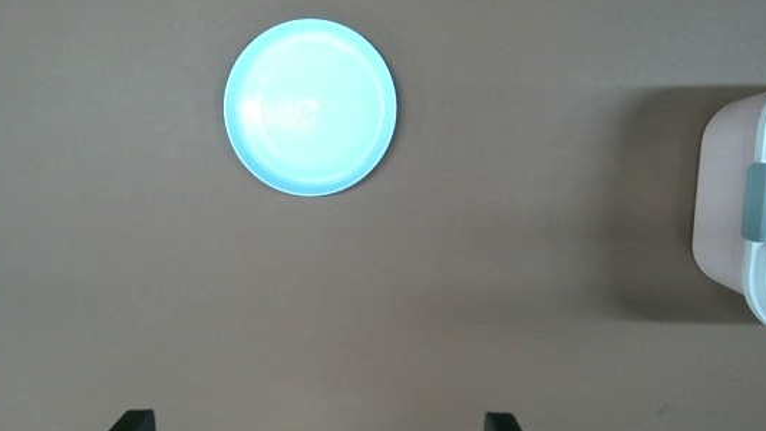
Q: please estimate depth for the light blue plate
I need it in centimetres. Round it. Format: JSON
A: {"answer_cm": 60}
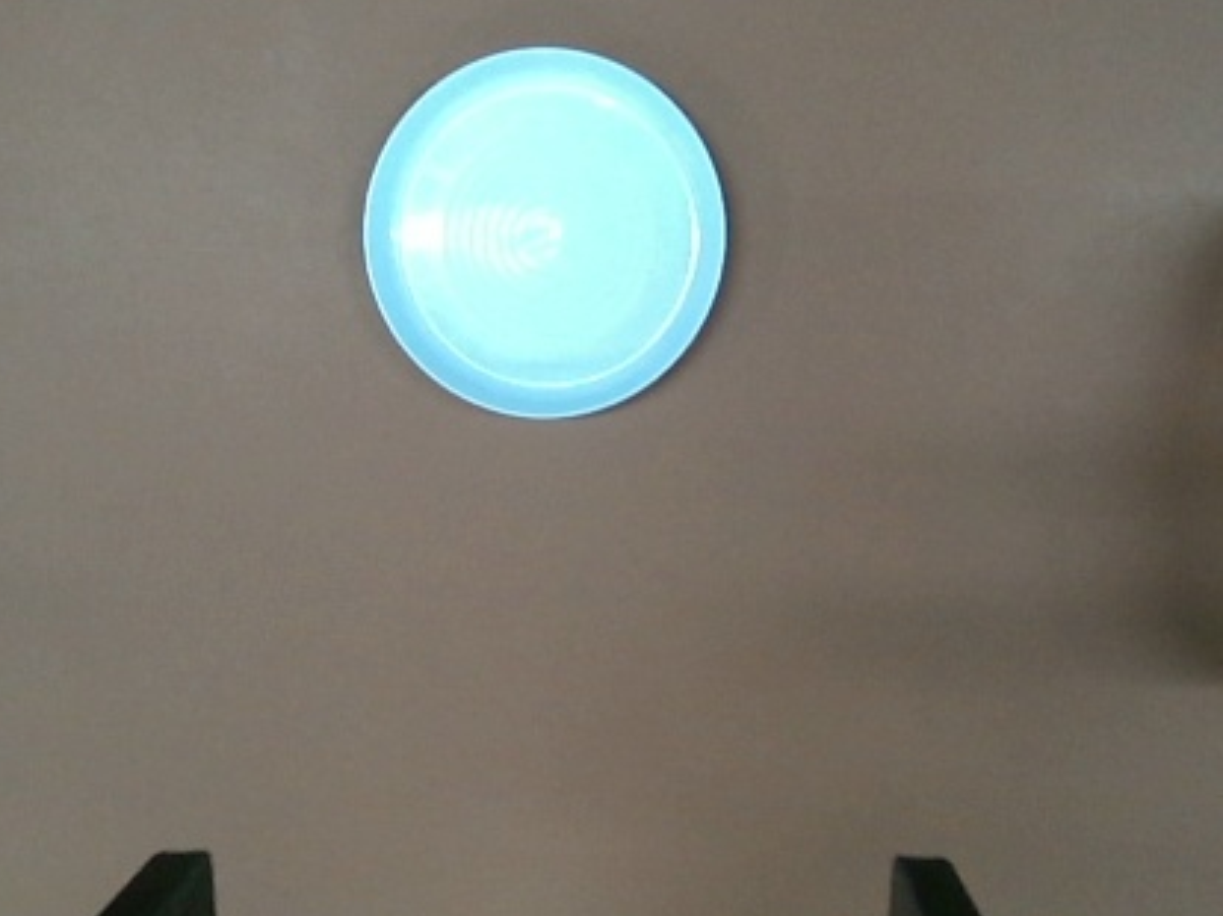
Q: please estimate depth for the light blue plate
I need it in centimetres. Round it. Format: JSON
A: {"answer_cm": 59}
